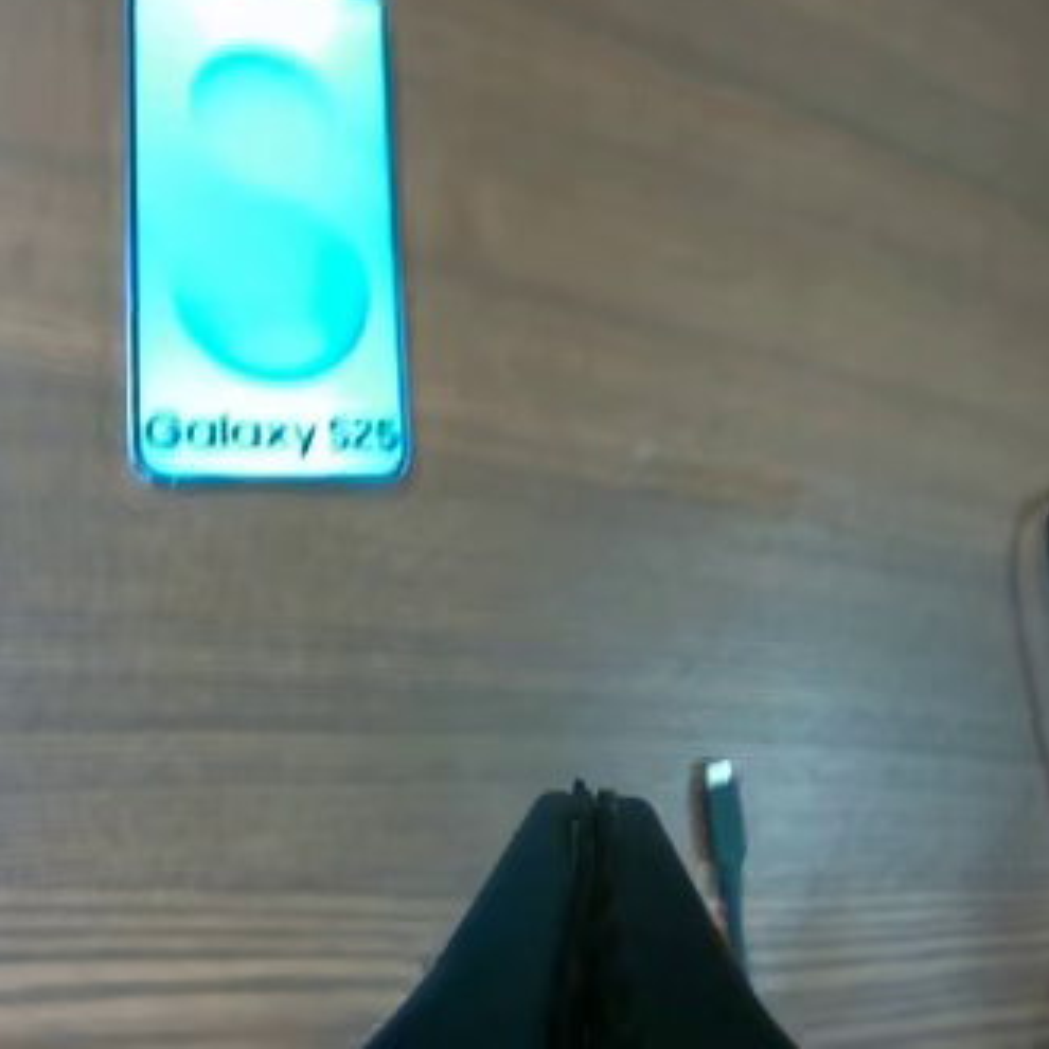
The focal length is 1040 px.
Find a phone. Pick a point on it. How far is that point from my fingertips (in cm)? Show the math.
Where the fingertips would meet: pixel (592, 845), depth ≈ 9.5 cm
Phone: pixel (265, 281), depth ≈ 26.9 cm
Forward = object depth − fingertip depth = 26.9 − 9.5 = 17.4 cm
Right of the fingertips ≈ -8.7 cm
Down from the fingertips ≈ -8.6 cm
Total distance = √(forward² + right² + down²) = √(17.4² + (-8.7)² + (-8.6)²) = 21.3 cm
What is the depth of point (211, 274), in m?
0.262
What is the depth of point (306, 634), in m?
0.265
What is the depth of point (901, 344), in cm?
39.7
